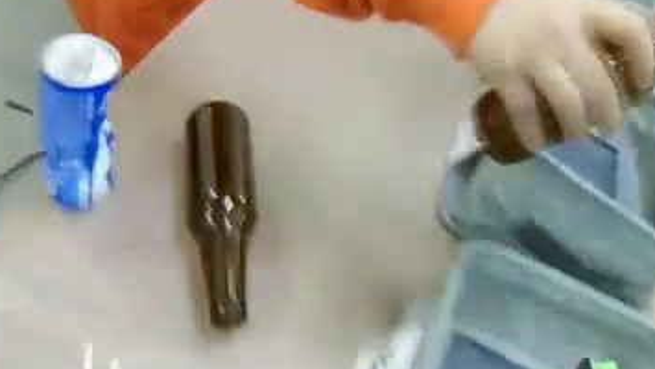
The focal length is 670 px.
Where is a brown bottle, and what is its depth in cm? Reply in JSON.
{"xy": [220, 183], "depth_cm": 47.9}
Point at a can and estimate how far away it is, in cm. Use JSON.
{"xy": [82, 63], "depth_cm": 39.4}
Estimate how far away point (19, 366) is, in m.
0.39
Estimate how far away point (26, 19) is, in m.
1.83
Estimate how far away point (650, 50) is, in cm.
36.5
